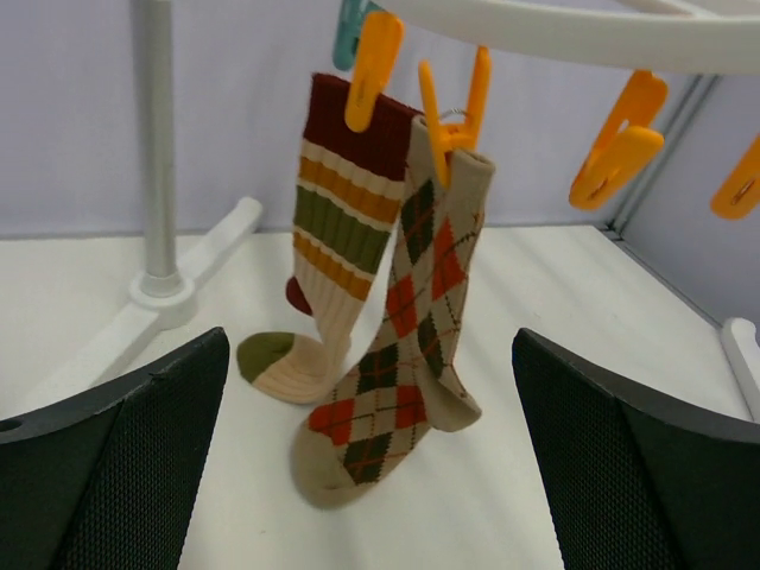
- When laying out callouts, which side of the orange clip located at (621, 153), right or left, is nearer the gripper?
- Left.
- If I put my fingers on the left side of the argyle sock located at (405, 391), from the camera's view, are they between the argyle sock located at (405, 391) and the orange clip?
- No.
